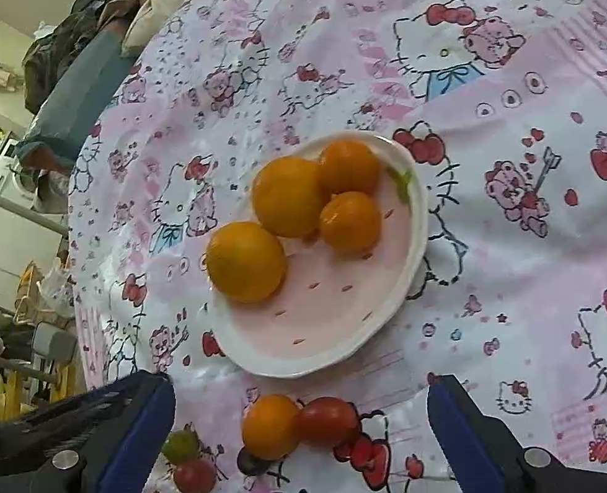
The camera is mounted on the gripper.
(1) how much farther is the surface at (500, 136) compared to the surface at (571, 372)
(Unit: inches) Roughly is fine.
Solution: 3
(2) Which is further off, the surface at (7, 253) or the surface at (101, 189)?
Solution: surface at (7, 253)
(3) Checking: how far is the surface at (348, 23) from my camera right now? (Unit: inches) Roughly is fine.
Solution: 15
(4) the depth at the surface at (22, 482)? (Unit: inches) Roughly is fine.
Solution: 2
(5) Looking at this photo, what's the depth of the surface at (110, 285)? (Unit: inches) Roughly is fine.
Solution: 17
